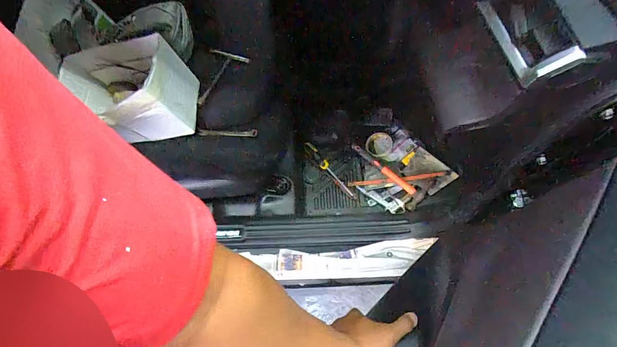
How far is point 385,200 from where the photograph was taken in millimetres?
1041

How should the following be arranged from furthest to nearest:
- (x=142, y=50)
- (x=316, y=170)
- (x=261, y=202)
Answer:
1. (x=316, y=170)
2. (x=261, y=202)
3. (x=142, y=50)

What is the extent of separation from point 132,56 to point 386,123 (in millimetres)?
751

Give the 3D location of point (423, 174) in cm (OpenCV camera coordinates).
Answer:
(35.7, 0.2, 103.4)

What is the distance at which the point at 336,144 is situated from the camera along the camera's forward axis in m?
1.116

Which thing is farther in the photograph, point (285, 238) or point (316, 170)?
point (316, 170)

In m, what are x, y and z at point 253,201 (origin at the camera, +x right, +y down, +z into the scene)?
(-0.158, 0.081, 0.962)

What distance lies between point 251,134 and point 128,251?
609mm

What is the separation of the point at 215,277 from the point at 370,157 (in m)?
0.879

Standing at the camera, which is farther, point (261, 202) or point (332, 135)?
point (332, 135)

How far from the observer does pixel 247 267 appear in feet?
0.976

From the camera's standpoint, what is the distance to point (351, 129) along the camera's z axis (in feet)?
3.674

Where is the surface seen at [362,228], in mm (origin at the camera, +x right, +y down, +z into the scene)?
(151, 154, 940)

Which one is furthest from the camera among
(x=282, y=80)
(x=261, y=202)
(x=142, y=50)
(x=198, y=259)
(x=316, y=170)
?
(x=316, y=170)

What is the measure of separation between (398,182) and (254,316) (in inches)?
32.74

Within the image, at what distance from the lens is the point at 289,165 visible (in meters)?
0.991

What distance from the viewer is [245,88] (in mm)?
881

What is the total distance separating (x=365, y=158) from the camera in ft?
3.587

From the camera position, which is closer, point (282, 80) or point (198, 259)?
point (198, 259)

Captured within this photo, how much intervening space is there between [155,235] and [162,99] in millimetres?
538

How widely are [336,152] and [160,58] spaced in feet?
1.993

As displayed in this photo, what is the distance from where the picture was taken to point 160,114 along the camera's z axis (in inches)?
27.39

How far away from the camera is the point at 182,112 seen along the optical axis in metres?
0.707
